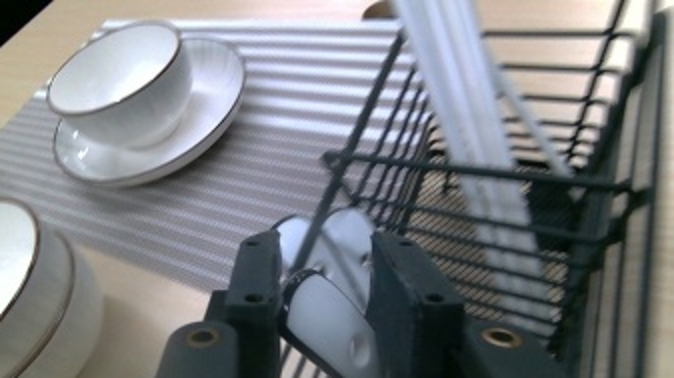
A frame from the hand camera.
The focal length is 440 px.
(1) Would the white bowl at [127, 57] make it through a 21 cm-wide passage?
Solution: yes
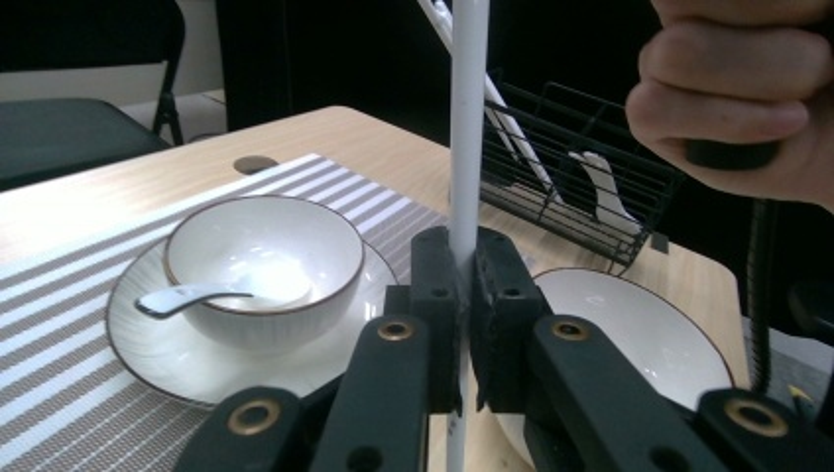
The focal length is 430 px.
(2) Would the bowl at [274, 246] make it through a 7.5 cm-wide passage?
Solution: no
